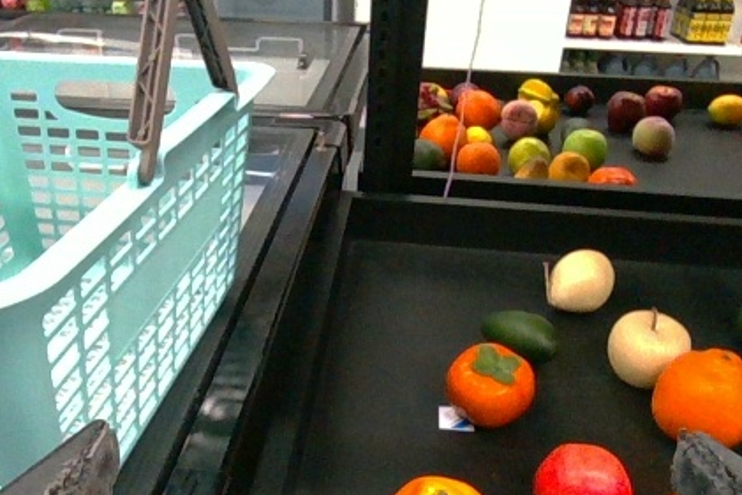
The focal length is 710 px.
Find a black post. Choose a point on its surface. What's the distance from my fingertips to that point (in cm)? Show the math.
Where the fingertips would meet: at (394, 451), depth: about 10.2 cm
Black post: at (386, 171), depth: about 103.7 cm
Ahead = object depth - fingertip depth = 103.7 - 10.2 = 93.5 cm
Right of the fingertips: about 7.1 cm
Down from the fingertips: about -21.5 cm
Distance = sqrt(ahead^2 + right^2 + down^2) = sqrt(93.5^2 + 7.1^2 + (-21.5)^2) = 96.2 cm
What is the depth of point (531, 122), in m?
1.438
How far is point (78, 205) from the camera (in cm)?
59.8
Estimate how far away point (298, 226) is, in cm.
74.7
